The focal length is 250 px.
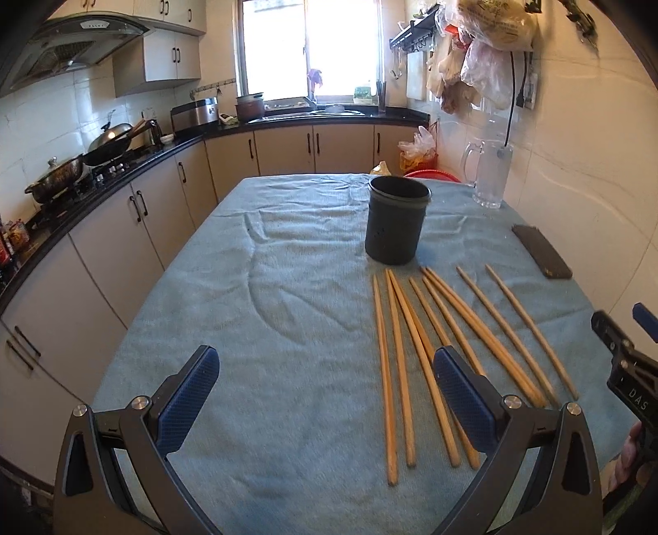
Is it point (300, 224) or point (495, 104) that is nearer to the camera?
point (300, 224)

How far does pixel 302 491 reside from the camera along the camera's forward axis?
0.13 metres

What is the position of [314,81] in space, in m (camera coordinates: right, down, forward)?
(-0.088, -1.344, 1.386)

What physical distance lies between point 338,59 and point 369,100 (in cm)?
44.2

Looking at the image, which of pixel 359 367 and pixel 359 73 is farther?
pixel 359 73

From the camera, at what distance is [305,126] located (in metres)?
1.32

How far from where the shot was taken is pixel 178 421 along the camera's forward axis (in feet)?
0.22

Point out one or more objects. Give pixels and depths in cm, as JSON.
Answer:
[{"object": "blue cloth", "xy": [288, 313], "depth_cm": 27.5}, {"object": "wooden chopsticks", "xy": [422, 356], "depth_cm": 22.3}, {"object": "dark utensil holder", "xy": [396, 225], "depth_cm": 29.7}]

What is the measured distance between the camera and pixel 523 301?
27.3 cm

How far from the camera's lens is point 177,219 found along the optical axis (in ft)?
3.88

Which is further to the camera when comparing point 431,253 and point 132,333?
point 431,253

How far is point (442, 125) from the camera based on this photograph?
106.6cm

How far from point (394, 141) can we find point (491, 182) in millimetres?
1062

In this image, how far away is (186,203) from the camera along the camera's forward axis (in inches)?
49.61

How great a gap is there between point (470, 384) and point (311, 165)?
5.215 feet

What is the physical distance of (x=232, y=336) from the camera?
0.25m

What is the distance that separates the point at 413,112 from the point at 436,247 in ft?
5.29

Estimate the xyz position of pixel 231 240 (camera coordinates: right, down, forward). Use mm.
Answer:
(-155, -54, 389)
